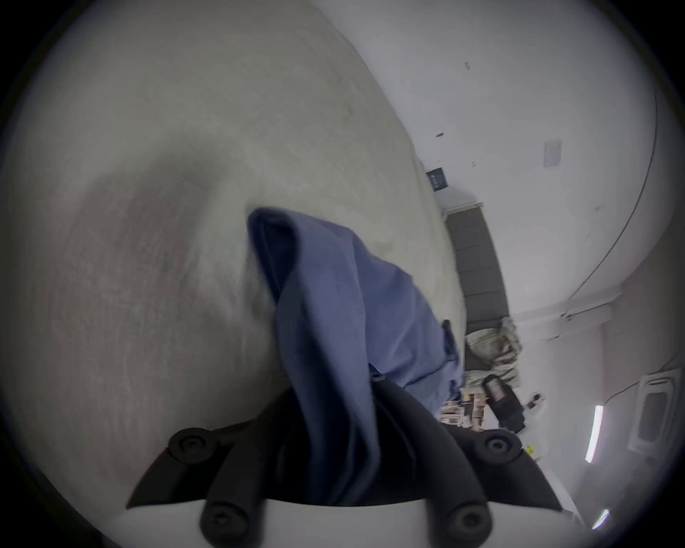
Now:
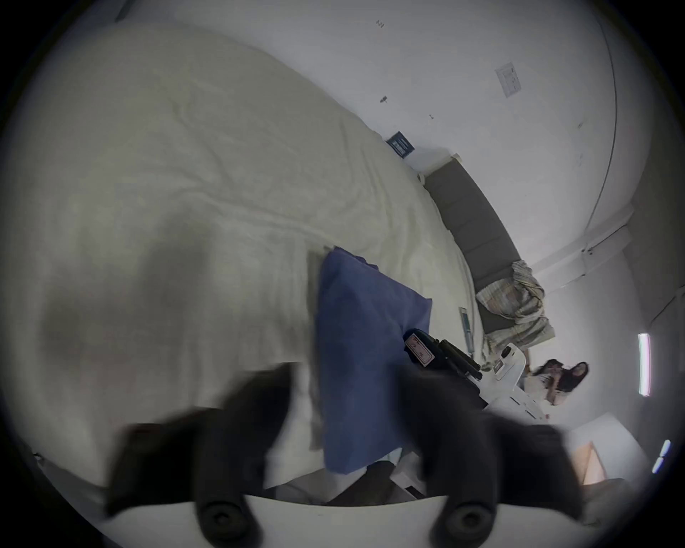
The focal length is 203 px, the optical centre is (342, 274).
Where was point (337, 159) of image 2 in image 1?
[417, 205]
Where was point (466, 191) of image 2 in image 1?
[481, 241]
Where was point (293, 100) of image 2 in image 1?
[390, 127]
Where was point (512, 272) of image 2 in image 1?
[500, 325]
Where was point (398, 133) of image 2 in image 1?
[440, 168]
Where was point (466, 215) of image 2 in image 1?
[475, 262]
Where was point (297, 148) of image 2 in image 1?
[404, 192]
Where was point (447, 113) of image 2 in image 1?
[488, 166]
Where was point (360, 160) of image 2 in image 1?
[423, 202]
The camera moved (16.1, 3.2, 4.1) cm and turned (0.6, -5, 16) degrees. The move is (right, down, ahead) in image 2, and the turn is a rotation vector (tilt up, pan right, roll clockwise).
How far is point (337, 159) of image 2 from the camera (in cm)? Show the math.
Same point in image 1: (417, 205)
Lens distortion: too large to triangulate
Estimated depth: about 35.5 cm
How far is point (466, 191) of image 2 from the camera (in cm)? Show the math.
Same point in image 1: (481, 241)
Lens distortion: too large to triangulate
Estimated depth: about 94.4 cm
